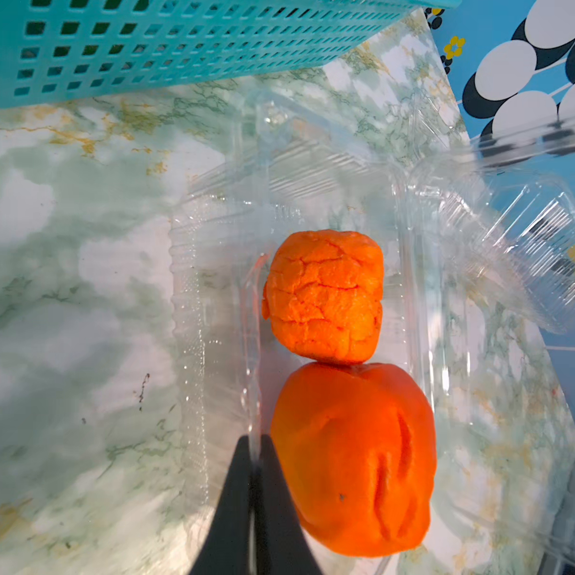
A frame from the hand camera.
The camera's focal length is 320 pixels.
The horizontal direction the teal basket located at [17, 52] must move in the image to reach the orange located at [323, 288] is right.
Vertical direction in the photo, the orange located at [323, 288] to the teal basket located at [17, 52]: up.
